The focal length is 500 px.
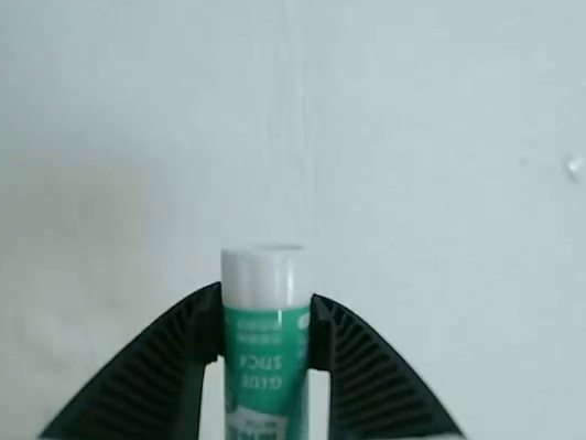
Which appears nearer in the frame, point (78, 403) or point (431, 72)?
point (78, 403)

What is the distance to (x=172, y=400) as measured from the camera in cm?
9.0

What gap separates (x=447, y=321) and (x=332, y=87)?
0.413 feet

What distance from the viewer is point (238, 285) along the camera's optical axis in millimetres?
122

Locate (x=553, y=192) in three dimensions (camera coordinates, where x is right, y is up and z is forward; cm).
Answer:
(12.7, 1.3, 24.7)

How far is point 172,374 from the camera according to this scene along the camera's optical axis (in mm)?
97

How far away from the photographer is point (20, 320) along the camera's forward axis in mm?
230

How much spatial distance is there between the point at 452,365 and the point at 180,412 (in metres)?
0.184

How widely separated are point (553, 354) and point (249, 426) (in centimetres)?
18.6

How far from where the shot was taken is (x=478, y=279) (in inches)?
9.55

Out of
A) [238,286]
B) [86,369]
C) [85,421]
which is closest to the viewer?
[85,421]

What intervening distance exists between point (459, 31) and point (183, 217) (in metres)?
0.161

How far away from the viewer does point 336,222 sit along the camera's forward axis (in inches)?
9.45

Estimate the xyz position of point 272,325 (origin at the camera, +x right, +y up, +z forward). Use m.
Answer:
(-0.005, -0.026, 0.120)

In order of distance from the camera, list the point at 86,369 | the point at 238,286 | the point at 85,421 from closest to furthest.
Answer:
the point at 85,421, the point at 238,286, the point at 86,369

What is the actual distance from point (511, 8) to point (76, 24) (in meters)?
0.208

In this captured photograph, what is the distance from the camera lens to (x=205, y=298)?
126mm

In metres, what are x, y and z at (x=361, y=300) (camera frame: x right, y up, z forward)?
(0.033, -0.039, 0.239)

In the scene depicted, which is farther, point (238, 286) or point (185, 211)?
point (185, 211)

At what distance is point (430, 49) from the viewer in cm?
24.5

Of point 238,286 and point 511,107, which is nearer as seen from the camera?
point 238,286

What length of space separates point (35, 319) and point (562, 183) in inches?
10.28

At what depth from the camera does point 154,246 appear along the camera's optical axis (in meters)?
0.235
